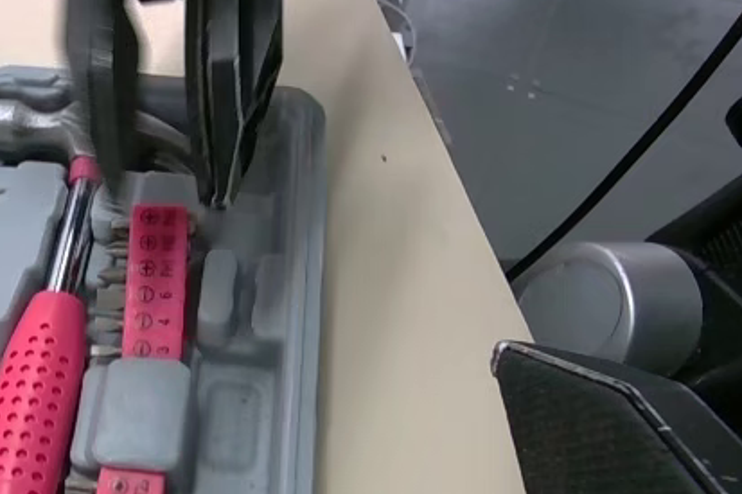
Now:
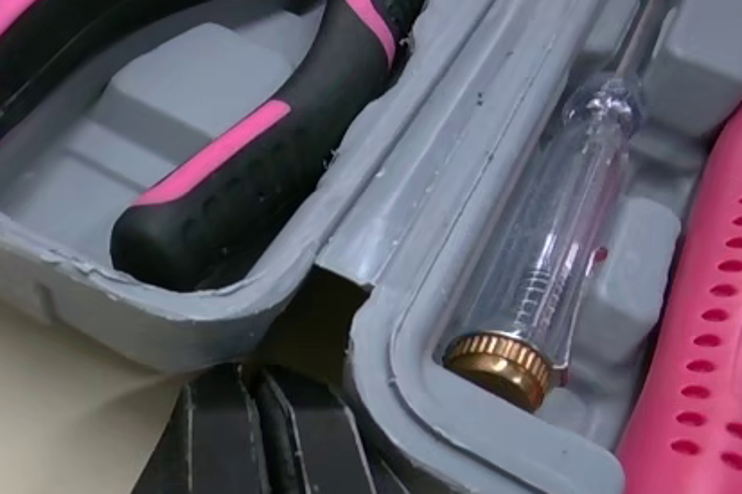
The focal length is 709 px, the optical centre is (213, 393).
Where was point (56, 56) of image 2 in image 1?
out of view
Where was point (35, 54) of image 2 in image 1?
out of view
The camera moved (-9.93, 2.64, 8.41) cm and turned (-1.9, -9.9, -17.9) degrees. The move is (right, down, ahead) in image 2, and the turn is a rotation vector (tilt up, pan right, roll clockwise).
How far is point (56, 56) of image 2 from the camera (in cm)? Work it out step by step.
Same point in image 1: out of view, so can't triangulate
Depth ≈ 10.5 cm
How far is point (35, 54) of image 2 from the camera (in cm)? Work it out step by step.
Same point in image 1: out of view, so can't triangulate
Depth ≈ 10.1 cm
